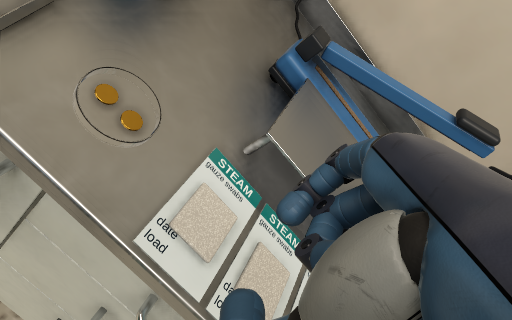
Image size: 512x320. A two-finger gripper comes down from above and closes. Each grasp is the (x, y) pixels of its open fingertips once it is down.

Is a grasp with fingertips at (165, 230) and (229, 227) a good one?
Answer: No

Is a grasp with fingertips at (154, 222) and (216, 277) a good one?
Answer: No

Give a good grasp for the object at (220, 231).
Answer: [[182, 193], [232, 238]]

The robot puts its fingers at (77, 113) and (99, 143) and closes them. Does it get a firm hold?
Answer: No

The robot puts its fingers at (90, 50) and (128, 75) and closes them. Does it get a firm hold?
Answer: No

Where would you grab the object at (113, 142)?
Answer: [[141, 125], [161, 140]]

